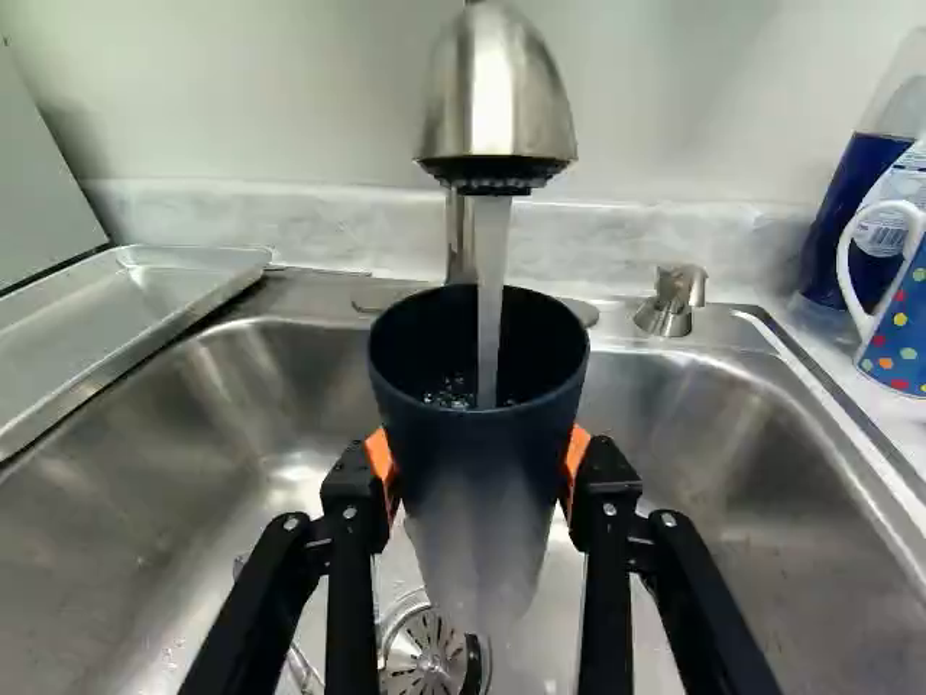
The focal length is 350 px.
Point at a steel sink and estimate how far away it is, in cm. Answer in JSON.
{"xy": [259, 493], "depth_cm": 39.7}
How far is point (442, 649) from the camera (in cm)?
31.2
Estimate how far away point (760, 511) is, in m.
0.272
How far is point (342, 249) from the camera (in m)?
0.435
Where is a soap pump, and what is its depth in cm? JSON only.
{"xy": [672, 300], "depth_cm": 31.6}
